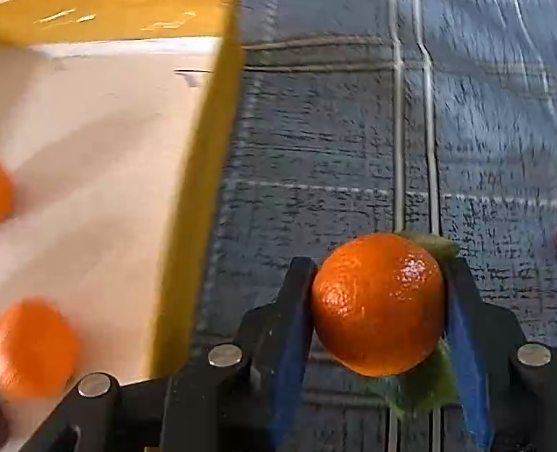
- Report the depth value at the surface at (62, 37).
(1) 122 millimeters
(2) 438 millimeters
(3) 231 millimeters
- 3
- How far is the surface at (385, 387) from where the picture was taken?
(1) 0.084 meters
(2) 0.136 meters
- 2
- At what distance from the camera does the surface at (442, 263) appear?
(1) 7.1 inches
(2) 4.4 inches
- 2
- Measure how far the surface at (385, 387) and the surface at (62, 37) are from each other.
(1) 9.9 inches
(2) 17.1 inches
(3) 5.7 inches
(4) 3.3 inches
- 1
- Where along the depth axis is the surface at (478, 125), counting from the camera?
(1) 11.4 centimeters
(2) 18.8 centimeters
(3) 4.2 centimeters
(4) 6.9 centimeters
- 2
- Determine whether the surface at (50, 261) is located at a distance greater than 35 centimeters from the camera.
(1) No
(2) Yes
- 1
